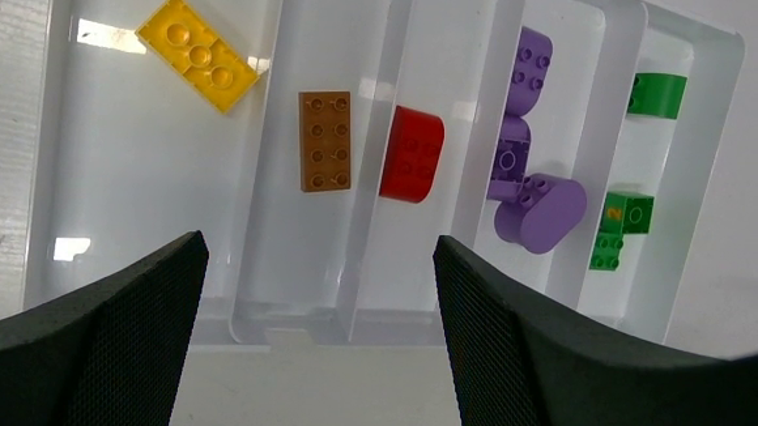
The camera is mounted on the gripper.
Input: With the camera looking straight north, which compass direction, east or west, leads from the yellow brick at pixel (175, 33) toward the red lego at pixel (416, 137)?
a: east
b: west
Output: a
Input: Swiping on a touchscreen showing this image from the green brick at pixel (658, 92) straight over to the red lego at pixel (416, 137), would the swipe go right or left?
a: left
b: right
Output: a
Input: Would a left-to-right scan of this photo reach the green brick at pixel (658, 92) before the yellow brick at pixel (175, 33)?
a: yes
b: no
Output: b
